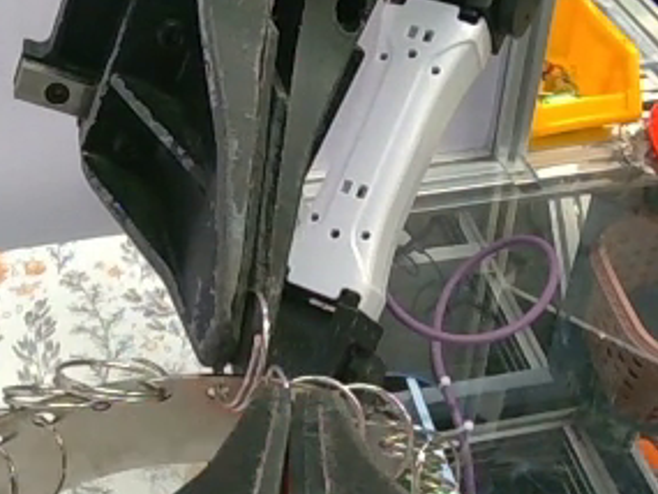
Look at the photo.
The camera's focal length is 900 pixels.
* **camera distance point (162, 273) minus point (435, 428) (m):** -0.45
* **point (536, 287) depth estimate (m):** 0.76
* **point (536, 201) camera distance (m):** 0.85
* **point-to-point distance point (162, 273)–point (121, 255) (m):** 0.61
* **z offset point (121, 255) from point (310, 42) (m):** 0.59
